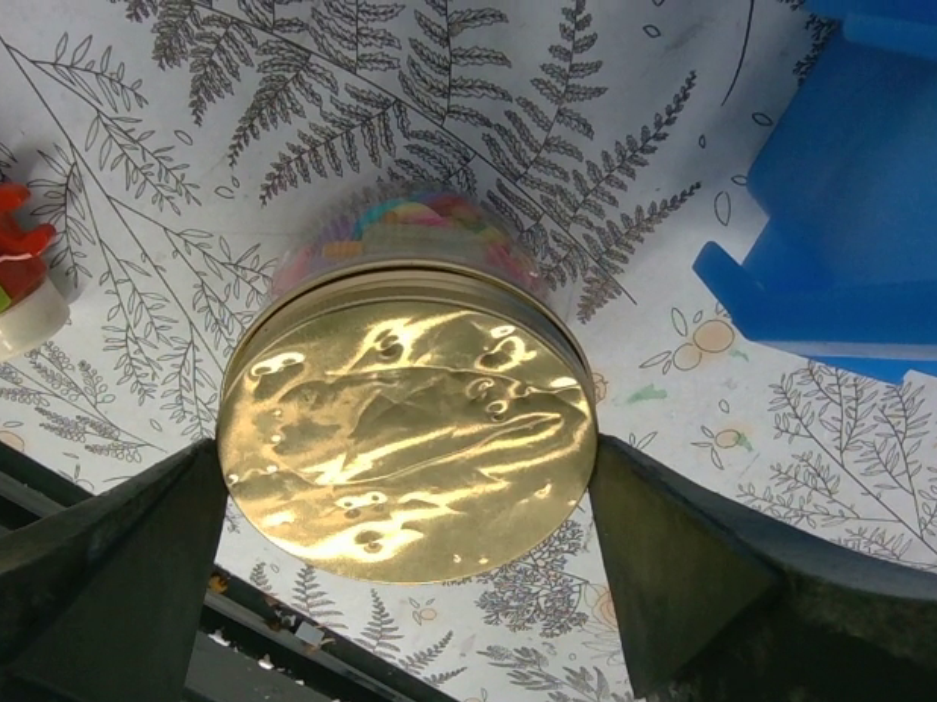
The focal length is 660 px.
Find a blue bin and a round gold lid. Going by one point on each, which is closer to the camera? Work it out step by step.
Blue bin: at (887, 284), depth ~ 10.5 cm
Round gold lid: at (405, 432), depth ~ 13.5 cm
Compare the depths: 10.5 < 13.5
Closer: blue bin
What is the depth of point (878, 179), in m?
0.12
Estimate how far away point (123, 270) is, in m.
0.19
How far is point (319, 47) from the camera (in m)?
0.16
